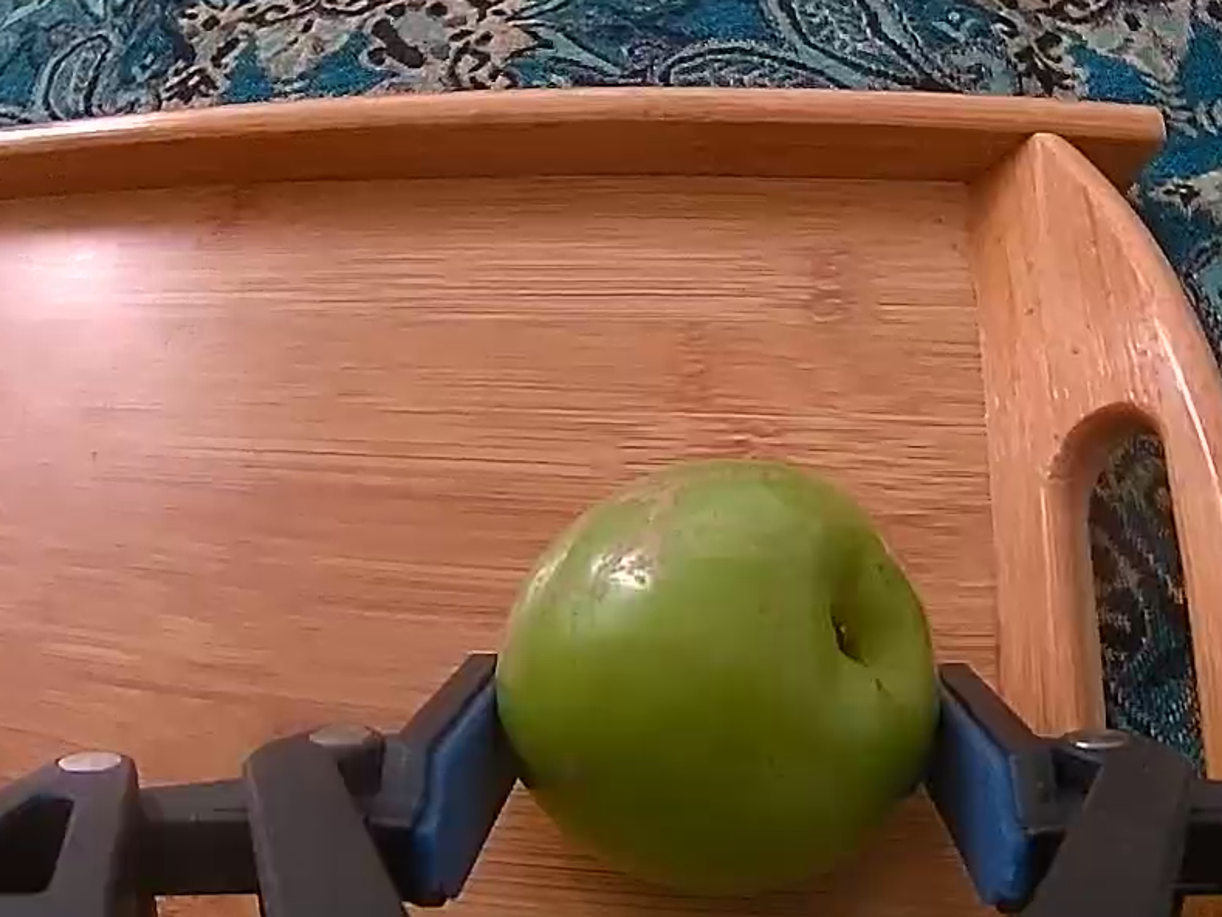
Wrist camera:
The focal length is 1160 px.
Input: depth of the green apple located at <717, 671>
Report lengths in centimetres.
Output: 11.1 cm
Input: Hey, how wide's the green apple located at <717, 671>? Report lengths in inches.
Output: 1.8 in
